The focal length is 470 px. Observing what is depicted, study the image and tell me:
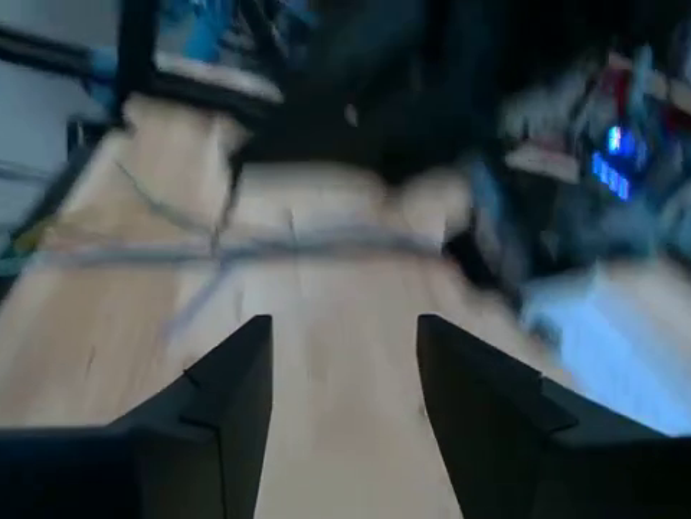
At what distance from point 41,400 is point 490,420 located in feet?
0.763

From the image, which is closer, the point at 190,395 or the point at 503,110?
the point at 190,395

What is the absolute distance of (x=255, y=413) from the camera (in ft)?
0.266

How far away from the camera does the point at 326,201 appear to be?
48.9cm

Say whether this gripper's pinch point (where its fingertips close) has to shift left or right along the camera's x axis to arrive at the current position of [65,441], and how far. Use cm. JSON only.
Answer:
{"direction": "left", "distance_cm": 2.2}

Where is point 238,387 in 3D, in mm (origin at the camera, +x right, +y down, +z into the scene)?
(-16, 19, 68)

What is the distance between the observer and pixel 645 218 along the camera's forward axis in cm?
65.1

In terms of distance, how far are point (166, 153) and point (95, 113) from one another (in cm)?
9.9

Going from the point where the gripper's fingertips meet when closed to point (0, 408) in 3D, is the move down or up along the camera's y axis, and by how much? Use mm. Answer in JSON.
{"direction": "down", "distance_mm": 54}

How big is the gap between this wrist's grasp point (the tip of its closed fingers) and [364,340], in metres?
0.235

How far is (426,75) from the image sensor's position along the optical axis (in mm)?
160

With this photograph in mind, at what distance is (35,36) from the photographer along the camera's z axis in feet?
1.698

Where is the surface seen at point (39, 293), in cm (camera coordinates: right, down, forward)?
(-18.7, 2.1, 26.9)

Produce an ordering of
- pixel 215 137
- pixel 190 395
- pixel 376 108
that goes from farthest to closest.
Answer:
1. pixel 215 137
2. pixel 376 108
3. pixel 190 395

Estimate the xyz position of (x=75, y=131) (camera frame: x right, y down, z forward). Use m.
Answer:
(-0.265, -0.125, 0.434)

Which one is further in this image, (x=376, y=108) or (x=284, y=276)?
(x=284, y=276)

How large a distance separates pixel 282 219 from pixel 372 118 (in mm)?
269

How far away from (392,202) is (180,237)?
0.262 metres

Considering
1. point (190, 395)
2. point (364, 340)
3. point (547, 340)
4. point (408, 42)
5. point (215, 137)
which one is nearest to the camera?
point (190, 395)

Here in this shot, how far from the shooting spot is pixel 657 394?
1.218 ft

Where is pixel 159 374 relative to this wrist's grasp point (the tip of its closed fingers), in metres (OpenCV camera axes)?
(-0.107, 0.047, 0.148)

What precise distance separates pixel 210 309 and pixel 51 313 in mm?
96

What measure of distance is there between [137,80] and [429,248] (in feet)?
1.279

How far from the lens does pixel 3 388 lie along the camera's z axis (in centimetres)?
21.9

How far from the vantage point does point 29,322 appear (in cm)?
25.2

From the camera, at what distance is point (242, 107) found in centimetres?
57.3

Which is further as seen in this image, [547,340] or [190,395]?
[547,340]
